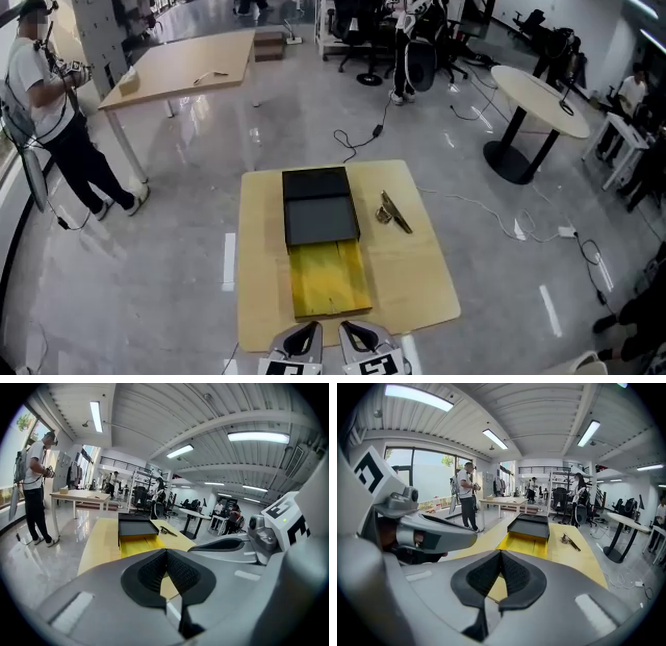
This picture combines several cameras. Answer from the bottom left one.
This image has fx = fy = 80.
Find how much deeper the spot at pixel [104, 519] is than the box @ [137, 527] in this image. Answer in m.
Around 0.25 metres.
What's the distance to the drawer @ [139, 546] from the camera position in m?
Around 0.87 metres.
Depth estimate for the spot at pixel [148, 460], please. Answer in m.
Around 9.34 metres.
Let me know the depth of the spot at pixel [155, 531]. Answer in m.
Around 1.10 metres.
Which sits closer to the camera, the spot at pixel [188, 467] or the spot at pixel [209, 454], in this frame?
The spot at pixel [209, 454].
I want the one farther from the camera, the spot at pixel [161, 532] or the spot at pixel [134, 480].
The spot at pixel [134, 480].
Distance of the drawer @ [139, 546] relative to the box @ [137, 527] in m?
Around 0.33 metres.
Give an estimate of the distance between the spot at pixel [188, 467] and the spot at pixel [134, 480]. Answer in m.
Around 7.70 metres.
